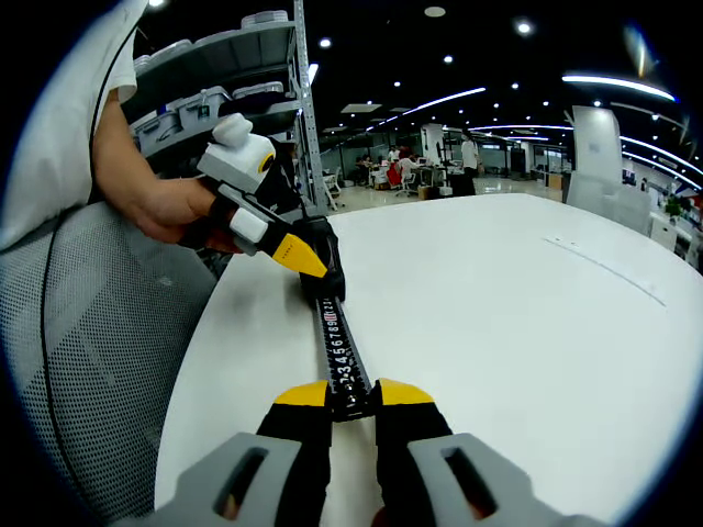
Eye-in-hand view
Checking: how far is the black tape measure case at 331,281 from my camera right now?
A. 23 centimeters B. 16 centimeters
A.
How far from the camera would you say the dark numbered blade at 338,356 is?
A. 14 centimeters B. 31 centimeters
A.
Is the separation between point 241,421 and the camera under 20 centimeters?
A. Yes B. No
A.
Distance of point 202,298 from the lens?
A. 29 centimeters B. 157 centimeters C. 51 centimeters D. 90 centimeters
A.
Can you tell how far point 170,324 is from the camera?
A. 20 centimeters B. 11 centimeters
A.
